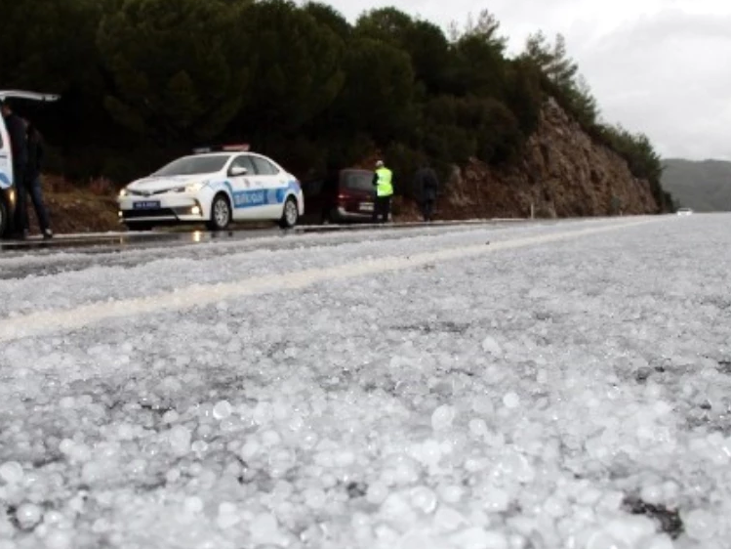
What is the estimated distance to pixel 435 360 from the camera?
1.69 m

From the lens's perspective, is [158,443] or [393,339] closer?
[158,443]

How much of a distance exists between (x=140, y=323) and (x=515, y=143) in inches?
1789

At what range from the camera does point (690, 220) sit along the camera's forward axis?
18.7 meters

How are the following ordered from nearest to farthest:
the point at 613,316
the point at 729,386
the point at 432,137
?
1. the point at 729,386
2. the point at 613,316
3. the point at 432,137

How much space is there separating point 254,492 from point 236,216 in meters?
13.7

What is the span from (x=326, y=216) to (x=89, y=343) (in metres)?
22.1

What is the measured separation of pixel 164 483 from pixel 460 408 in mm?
484

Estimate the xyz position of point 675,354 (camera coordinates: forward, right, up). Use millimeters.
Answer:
(1780, 599, -155)

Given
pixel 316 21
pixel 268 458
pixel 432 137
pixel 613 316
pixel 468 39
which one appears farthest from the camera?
pixel 468 39

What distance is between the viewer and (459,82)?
145ft

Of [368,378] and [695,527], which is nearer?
[695,527]

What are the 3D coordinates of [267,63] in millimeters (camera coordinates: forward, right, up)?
(26747, -2899, 6234)

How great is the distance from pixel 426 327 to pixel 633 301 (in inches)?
32.9

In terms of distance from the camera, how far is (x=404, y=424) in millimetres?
1195

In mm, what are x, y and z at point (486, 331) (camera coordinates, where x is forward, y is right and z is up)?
(2115, 281, -134)

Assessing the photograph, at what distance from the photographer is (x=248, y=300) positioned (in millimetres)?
2752

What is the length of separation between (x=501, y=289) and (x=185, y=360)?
5.51 ft

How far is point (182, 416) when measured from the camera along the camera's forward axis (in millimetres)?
1271

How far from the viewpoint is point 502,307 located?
262cm

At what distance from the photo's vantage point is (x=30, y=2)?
23.3m

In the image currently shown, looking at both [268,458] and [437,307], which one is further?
[437,307]

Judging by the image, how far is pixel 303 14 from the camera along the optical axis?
28.9 m
